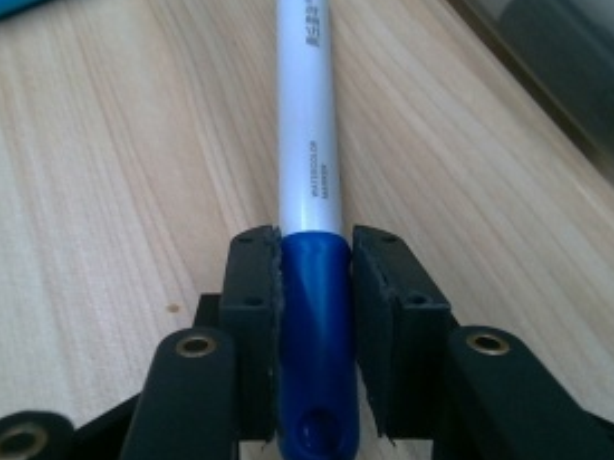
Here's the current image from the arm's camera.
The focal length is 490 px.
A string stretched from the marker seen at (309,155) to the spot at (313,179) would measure 7 mm.
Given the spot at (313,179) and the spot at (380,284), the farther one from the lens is the spot at (313,179).
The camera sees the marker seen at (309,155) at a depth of 103 mm.
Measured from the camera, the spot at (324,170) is 102 mm away.
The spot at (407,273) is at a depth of 78 mm.
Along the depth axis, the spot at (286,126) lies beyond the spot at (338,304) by 22 mm.
